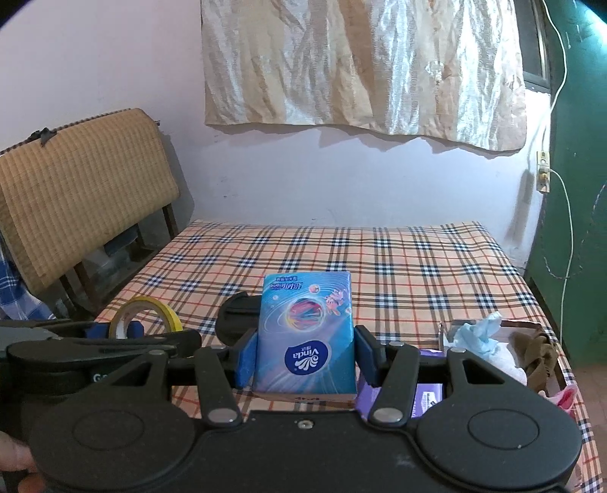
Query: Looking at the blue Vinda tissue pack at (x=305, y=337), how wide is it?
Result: ~4.5 cm.
